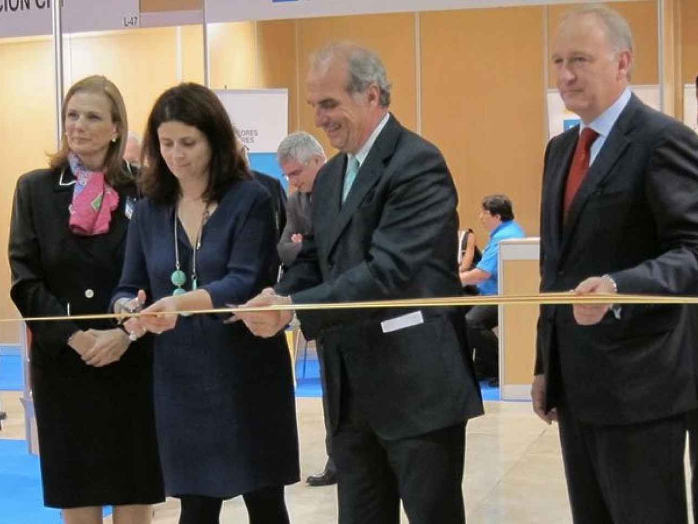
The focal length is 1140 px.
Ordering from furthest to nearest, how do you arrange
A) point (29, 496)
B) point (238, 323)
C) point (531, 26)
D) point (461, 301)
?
point (531, 26) → point (29, 496) → point (238, 323) → point (461, 301)

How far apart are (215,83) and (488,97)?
2.83 metres

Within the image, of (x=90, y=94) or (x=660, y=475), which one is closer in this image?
(x=660, y=475)

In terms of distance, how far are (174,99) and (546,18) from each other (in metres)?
9.22

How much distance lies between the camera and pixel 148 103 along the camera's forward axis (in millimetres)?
10633

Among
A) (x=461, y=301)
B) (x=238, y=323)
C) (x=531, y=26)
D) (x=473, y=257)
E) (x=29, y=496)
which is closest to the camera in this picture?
(x=461, y=301)

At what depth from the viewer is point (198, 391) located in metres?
2.97

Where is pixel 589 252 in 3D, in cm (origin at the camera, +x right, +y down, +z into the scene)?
(53, -2, 254)

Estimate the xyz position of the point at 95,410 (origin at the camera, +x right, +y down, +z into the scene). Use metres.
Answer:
(-0.74, 0.44, 3.32)

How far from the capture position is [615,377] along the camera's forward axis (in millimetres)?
2510

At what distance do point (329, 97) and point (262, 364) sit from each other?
741mm

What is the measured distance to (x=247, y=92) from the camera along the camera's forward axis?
10176mm

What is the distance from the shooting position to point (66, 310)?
327 centimetres

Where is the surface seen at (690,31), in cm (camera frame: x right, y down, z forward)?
(348, -235, 1177)

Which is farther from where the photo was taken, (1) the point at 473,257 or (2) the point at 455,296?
(1) the point at 473,257

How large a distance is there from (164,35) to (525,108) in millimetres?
3732

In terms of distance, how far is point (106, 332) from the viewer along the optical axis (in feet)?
10.4

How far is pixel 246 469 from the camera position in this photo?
2.96m

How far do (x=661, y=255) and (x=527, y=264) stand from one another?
5.62m

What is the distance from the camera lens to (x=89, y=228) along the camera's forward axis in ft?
10.7

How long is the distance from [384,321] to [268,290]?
30 centimetres

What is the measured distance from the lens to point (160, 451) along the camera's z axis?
3048 mm

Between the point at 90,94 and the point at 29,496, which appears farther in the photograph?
the point at 29,496
